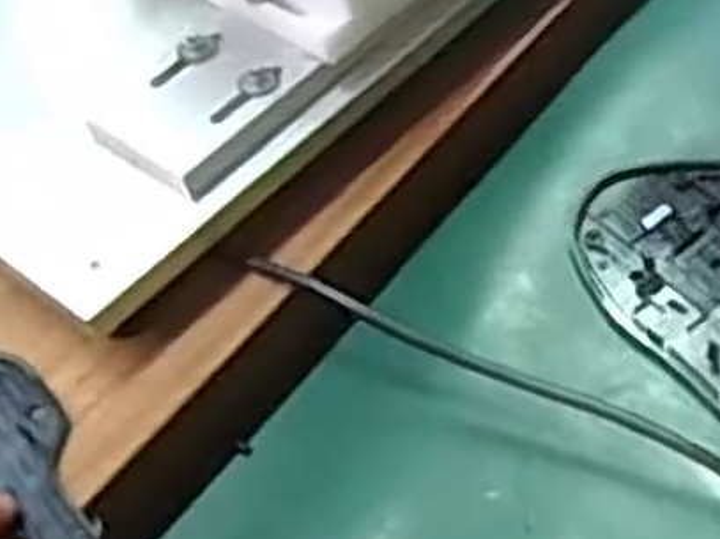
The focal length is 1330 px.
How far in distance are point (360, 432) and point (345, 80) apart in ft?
0.369

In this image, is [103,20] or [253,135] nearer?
[253,135]

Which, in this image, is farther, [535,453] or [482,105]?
[482,105]

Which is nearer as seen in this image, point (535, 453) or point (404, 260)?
point (535, 453)

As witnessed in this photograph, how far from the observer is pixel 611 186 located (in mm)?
444

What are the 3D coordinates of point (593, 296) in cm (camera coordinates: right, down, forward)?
(7.5, 0.9, 42.0)

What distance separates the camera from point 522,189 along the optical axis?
45.7cm

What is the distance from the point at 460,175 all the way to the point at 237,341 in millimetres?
100

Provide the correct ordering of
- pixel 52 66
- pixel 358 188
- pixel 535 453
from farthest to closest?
pixel 52 66 > pixel 358 188 > pixel 535 453

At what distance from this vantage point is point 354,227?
1.399 ft

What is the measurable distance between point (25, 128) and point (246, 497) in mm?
148

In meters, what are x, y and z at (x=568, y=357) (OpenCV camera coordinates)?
(0.064, 0.027, 0.406)

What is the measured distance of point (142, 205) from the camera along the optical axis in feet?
1.378

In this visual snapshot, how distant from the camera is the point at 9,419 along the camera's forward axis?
402 mm

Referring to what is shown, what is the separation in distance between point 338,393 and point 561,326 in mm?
73

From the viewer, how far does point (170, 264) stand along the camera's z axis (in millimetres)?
411

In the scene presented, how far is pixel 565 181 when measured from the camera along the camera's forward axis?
17.96 inches

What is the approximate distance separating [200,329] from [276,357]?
25mm

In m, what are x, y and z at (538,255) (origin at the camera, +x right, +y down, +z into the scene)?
(0.059, -0.005, 0.436)

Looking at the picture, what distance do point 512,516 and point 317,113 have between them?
14.2 cm

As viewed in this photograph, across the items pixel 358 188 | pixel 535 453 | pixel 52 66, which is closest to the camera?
pixel 535 453

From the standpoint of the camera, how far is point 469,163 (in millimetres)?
459

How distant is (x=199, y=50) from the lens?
0.440 meters
